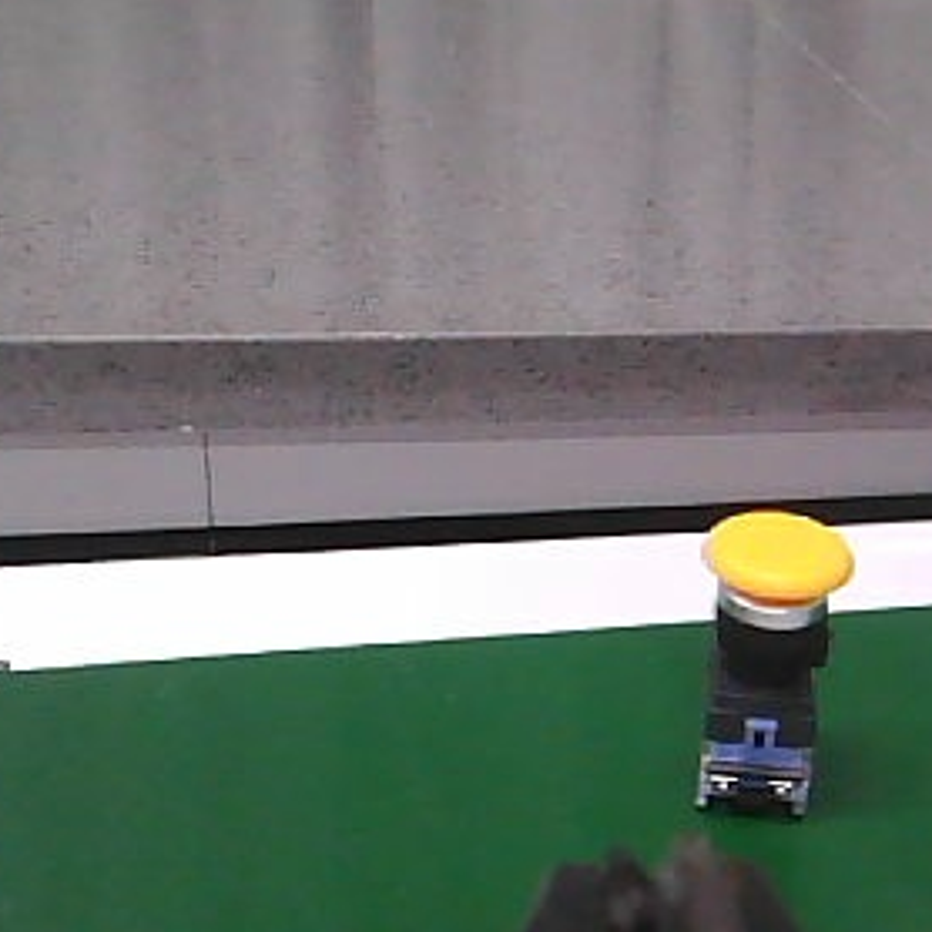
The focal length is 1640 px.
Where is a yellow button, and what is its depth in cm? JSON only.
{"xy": [776, 558], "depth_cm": 41.2}
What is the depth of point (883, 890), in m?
0.418
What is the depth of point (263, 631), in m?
0.620
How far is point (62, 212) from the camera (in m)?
0.706
